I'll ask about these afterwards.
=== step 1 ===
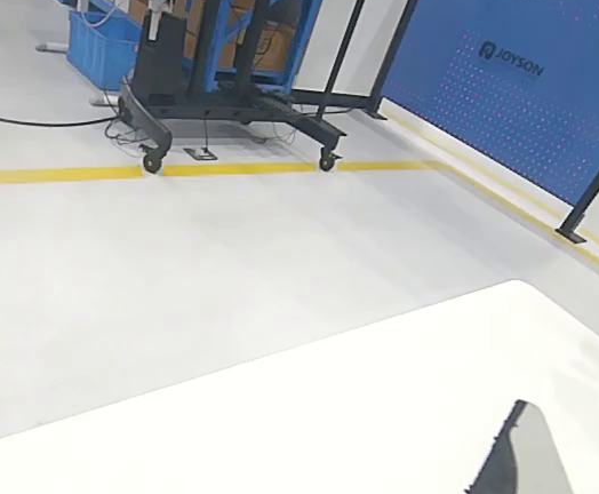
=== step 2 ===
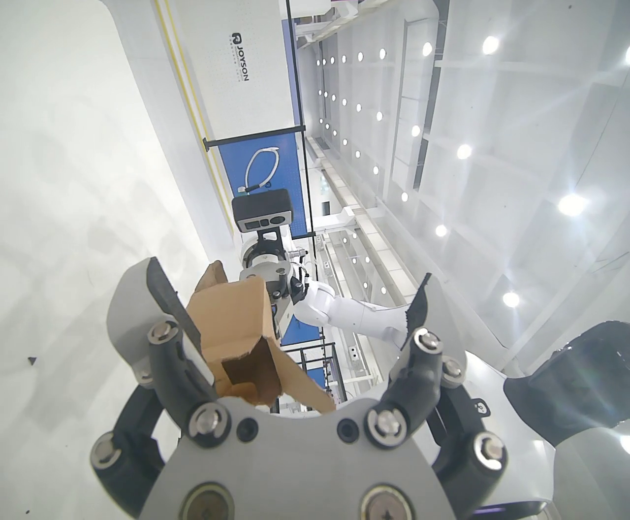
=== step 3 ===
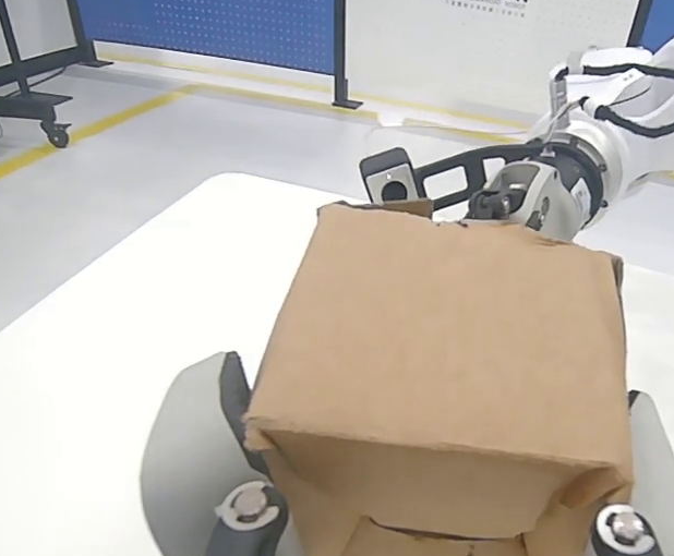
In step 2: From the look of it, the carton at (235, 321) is twenty centimetres from the camera.
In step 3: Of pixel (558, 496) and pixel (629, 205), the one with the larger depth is pixel (629, 205).
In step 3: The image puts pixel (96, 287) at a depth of forty-four centimetres.
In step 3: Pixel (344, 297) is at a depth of eleven centimetres.
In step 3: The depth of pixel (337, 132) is two hundred eighty-one centimetres.
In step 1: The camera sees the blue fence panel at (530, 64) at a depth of three hundred thirty-eight centimetres.
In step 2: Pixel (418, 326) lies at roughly nine centimetres from the camera.
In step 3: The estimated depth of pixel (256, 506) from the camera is eight centimetres.
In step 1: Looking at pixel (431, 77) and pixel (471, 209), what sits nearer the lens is pixel (471, 209).
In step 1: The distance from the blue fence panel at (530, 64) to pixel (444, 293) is one hundred eighty-one centimetres.
